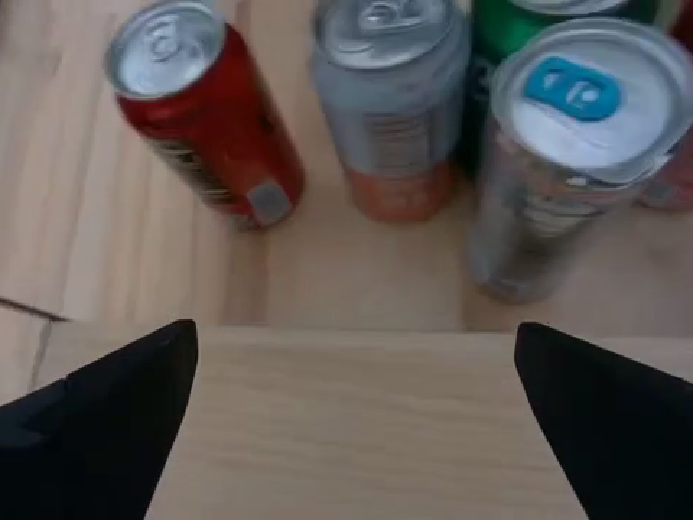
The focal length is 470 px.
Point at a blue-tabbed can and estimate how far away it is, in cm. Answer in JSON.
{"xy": [576, 137], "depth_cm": 13.1}
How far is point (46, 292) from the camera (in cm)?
31.6
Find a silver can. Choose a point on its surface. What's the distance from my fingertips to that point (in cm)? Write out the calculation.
Where the fingertips would meet: at (363, 346), depth ~ 11.0 cm
Silver can: at (396, 100), depth ~ 17.5 cm
Ahead = object depth - fingertip depth = 17.5 - 11.0 = 6.5 cm
Right of the fingertips ~ 1.8 cm
Down from the fingertips ~ -8.1 cm
Straight-line distance = sqrt(ahead**2 + right**2 + down**2) = sqrt(6.5**2 + 1.8**2 + (-8.1)**2) = 10.5 cm
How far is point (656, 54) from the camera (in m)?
0.13
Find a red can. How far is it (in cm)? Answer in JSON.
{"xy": [205, 107], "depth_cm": 19.3}
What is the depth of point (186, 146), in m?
0.21
